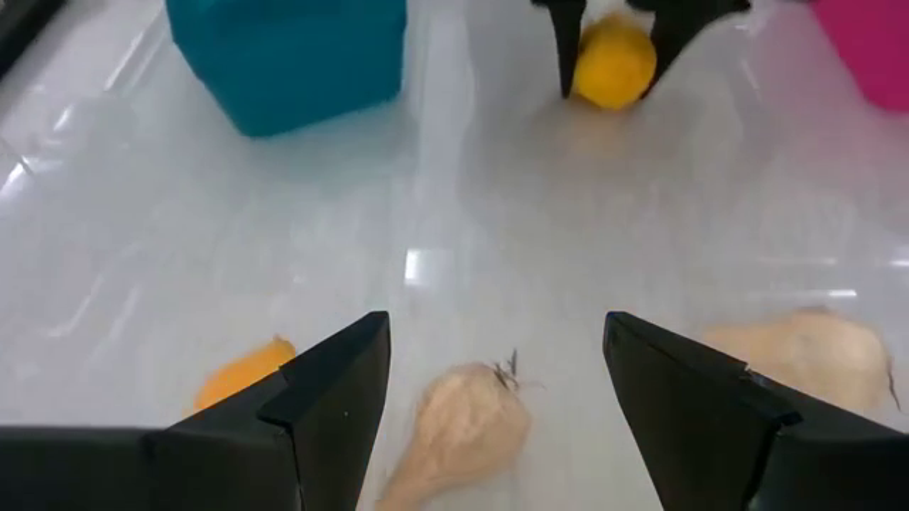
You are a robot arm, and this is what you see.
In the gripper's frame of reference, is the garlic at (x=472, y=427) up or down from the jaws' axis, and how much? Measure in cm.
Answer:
down 5.9 centimetres
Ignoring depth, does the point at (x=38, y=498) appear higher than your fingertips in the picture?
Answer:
no
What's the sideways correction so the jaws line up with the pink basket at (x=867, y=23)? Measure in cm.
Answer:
right 26.5 centimetres
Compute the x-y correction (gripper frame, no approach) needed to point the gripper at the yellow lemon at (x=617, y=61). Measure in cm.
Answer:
right 8.1 centimetres, up 7.3 centimetres
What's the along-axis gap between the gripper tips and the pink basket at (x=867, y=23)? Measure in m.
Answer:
about 0.249 metres
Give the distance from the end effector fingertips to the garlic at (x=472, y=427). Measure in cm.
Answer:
about 7.1 centimetres
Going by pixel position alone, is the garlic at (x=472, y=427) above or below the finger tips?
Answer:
below
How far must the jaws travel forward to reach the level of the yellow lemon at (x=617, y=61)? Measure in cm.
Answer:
about 19.2 centimetres
